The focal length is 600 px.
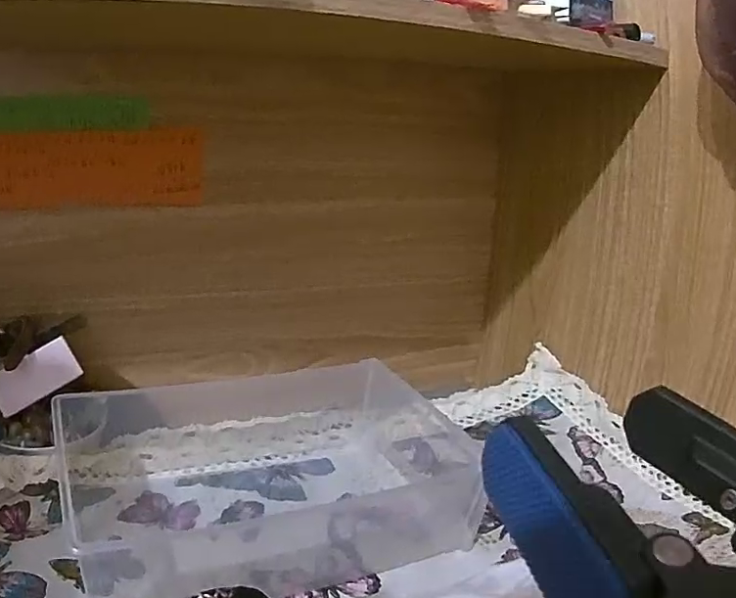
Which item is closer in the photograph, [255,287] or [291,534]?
[291,534]

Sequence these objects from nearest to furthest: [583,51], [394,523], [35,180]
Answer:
[394,523], [583,51], [35,180]

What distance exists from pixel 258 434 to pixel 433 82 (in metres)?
0.37

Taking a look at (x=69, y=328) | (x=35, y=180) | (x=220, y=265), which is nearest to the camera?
(x=35, y=180)

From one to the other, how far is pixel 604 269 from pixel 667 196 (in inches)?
3.68

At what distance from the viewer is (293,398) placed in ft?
1.52

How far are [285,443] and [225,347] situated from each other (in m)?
0.11

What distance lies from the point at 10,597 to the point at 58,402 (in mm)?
143

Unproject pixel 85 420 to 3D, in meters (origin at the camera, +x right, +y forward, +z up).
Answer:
(-0.197, 0.390, -0.090)

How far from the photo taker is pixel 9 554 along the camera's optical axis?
30.4cm

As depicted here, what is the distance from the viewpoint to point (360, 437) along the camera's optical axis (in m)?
0.50

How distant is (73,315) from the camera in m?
0.46

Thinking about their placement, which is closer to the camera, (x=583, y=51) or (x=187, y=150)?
(x=583, y=51)

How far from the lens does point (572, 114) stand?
0.53 meters

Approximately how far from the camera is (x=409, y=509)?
34.5cm

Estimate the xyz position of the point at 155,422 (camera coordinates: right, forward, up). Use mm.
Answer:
(-151, 411, -92)

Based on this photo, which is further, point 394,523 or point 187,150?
point 187,150

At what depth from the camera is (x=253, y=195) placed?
1.676 ft

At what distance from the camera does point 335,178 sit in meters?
0.54

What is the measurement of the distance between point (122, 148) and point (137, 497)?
275 mm

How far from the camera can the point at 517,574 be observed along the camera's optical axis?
25.1 cm

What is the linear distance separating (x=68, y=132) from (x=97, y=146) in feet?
0.09

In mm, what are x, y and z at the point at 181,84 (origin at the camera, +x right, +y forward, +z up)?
(-148, 452, 175)
